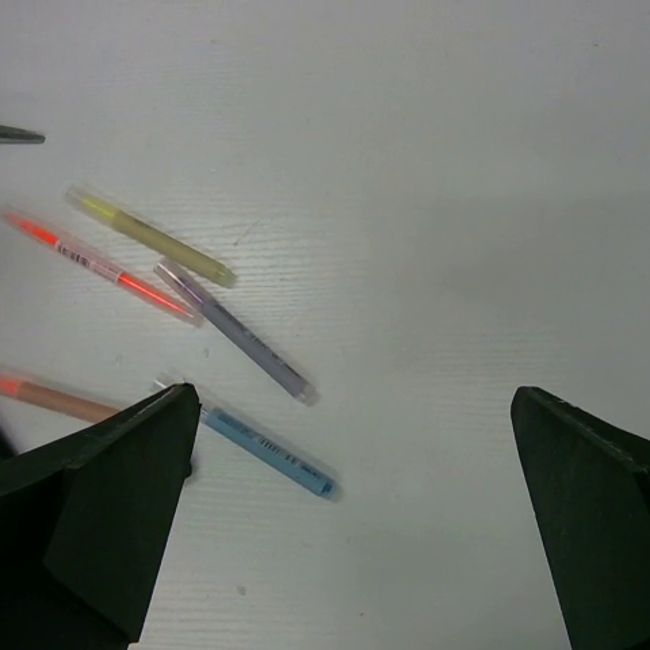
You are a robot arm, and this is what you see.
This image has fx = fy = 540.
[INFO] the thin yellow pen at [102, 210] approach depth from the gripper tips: 7.2 in
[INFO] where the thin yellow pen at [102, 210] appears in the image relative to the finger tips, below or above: above
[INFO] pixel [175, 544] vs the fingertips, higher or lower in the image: lower
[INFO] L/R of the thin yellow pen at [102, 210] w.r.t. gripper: left
